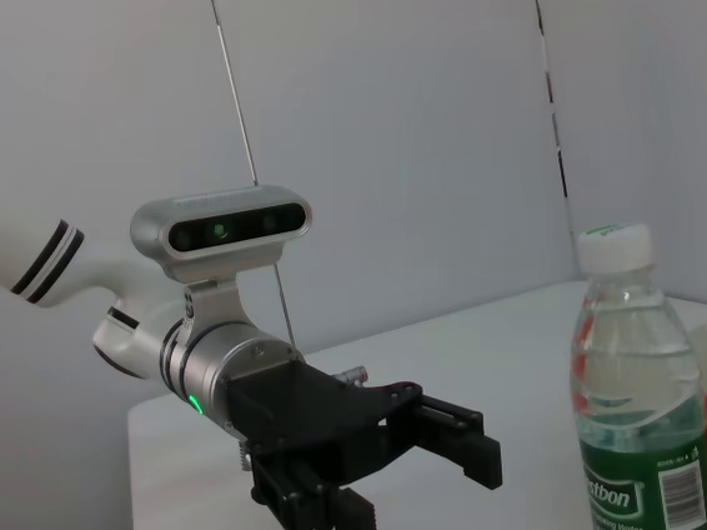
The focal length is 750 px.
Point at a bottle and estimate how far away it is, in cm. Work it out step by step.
Position in the image: (637, 393)
Endpoints: (573, 407), (702, 391)
Size in pixels = sqrt((702 - 573)^2 + (407 - 391)^2) = 130 px
Real size: about 5.8 cm
Depth = focal length * real size / size in pixels = 750 * 5.8 / 130 = 33.5 cm
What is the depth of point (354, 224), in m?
0.931
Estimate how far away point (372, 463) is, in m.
0.337
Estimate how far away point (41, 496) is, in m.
0.852
